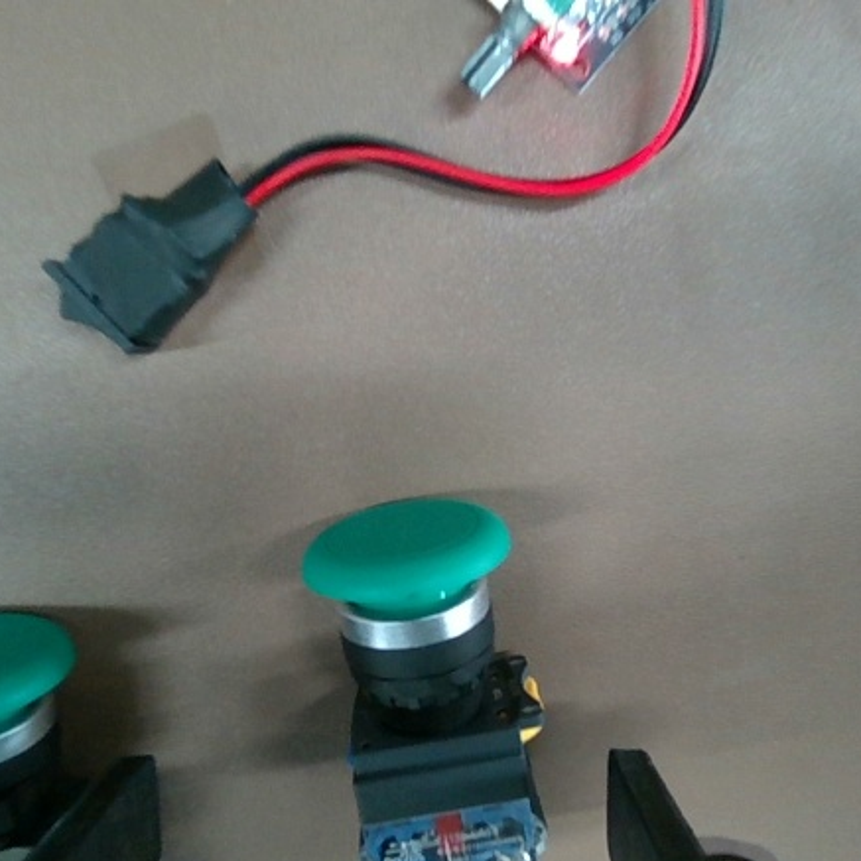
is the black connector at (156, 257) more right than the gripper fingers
No.
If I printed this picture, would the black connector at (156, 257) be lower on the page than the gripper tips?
No.
